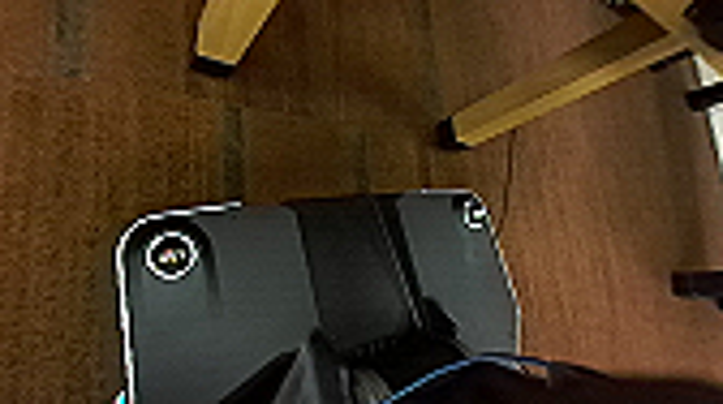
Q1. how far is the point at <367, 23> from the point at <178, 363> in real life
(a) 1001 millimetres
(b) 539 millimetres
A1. (a) 1001 millimetres

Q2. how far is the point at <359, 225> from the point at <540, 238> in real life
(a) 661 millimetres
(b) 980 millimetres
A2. (b) 980 millimetres

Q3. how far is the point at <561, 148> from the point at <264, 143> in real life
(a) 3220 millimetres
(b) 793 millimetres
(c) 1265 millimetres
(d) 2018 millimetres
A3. (c) 1265 millimetres

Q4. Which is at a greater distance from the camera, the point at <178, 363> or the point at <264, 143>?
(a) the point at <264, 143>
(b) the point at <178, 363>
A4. (a) the point at <264, 143>

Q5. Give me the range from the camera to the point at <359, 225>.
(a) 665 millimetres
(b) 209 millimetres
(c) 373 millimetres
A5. (a) 665 millimetres

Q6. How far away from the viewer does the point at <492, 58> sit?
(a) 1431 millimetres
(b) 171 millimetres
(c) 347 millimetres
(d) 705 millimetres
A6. (a) 1431 millimetres

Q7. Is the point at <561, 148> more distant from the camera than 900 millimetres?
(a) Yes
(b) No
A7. (a) Yes

